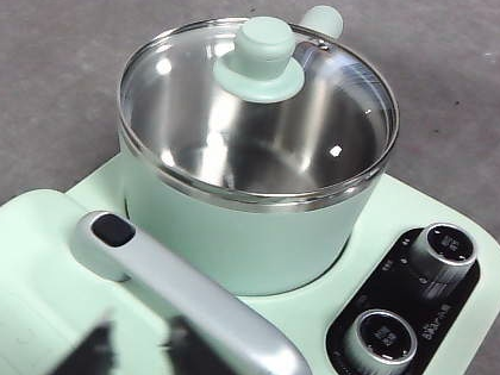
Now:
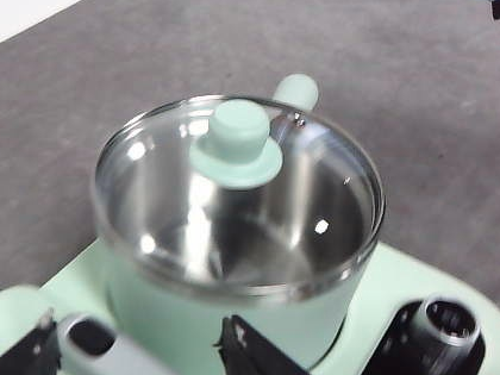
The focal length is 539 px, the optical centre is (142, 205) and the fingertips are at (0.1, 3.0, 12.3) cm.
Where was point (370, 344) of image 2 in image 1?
[370, 265]
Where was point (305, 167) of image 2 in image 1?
[324, 93]
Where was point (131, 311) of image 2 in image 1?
[148, 217]
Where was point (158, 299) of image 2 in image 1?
[177, 203]
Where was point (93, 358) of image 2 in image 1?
[113, 249]
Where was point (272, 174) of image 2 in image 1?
[292, 92]
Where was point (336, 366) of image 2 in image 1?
[336, 281]
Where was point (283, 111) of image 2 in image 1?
[308, 37]
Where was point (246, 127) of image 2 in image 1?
[272, 42]
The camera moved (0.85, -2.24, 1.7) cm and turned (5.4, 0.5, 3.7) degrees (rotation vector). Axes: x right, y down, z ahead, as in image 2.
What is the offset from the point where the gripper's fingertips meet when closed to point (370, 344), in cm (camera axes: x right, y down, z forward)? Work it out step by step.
In image 1: (370, 265)
Lens distortion: small
With the camera's turn undone = (370, 265) rotated by (-5.4, -0.5, -3.7) degrees = (373, 302)
Disparity in y = 302 - 344 = -42 px
Pixels from centre = 302 - 205 = 97 px
Depth = (focal length × move down - pixels from centre × move ahead) / disparity = (539 × (-2.24) - 97 × 1.7) / (-42) = (-1207.36 - 164.9) / (-42) = -1372.26 / (-42) = 32.7 cm
Right of the camera = (x - centre x) × depth / focal length = (370 - 142) × 32.7 / 539 = 13.8 cm
Down from the camera = (y - centre y) × depth / focal length = (344 - 205) × 32.7 / 539 = 8.4 cm
Offset = (right, down, depth) - fingertips = (13.8, 8.4, 32.7) - (0.1, 3.0, 12.3) = (13.7, 5.4, 20.4) cm
Between the fingers? no
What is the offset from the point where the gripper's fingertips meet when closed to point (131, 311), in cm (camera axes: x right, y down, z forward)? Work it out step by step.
In image 1: (148, 217)
Lens distortion: small
With the camera's turn undone = (148, 217) rotated by (-5.4, -0.5, -3.7) degrees = (146, 268)
Disparity in y = 268 - 311 = -43 px
Pixels from centre = 268 - 205 = 63 px
Depth = (focal length × move down - pixels from centre × move ahead) / disparity = (539 × (-2.24) - 63 × 1.7) / (-43) = (-1207.36 - 107.1) / (-43) = -1314.46 / (-43) = 30.6 cm
Right of the camera = (x - centre x) × depth / focal length = (131 - 142) × 30.6 / 539 = -0.6 cm
Down from the camera = (y - centre y) × depth / focal length = (311 - 205) × 30.6 / 539 = 6.0 cm
Offset = (right, down, depth) - fingertips = (-0.6, 6.0, 30.6) - (0.1, 3.0, 12.3) = (-0.7, 3.0, 18.3) cm
Between the fingers? no
